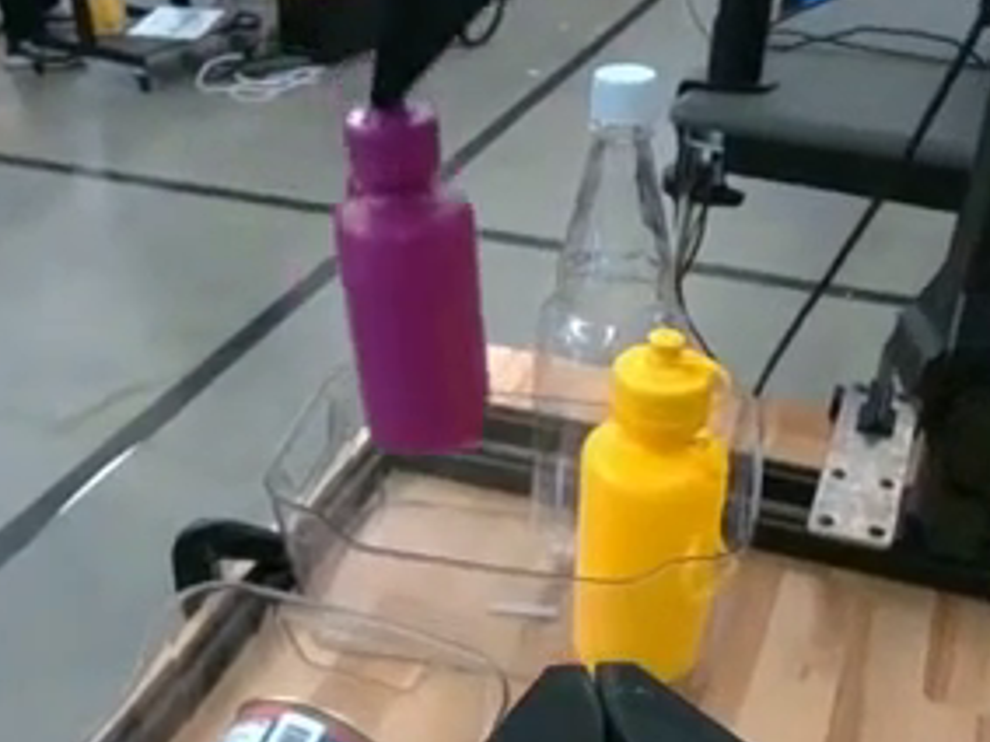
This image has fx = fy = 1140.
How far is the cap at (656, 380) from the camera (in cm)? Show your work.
Real span ~ 4.8 cm
Endpoints: (612, 374), (716, 389)
Span in pixels = sqrt((716 - 612)**2 + (389 - 374)**2) = 105 px
Distance from the camera = focal length * real span / span in pixels = 1140 * 4.8 / 105 = 52.1 cm
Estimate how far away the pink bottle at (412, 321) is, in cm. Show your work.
Real span ~ 17.4 cm
Endpoints: (395, 107), (423, 449)
Span in pixels = sqrt((423 - 395)**2 + (449 - 107)**2) = 343 px
Distance from the camera = focal length * real span / span in pixels = 1140 * 17.4 / 343 = 57.8 cm
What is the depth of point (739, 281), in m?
2.92
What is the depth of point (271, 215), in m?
3.32
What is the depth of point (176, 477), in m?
2.28
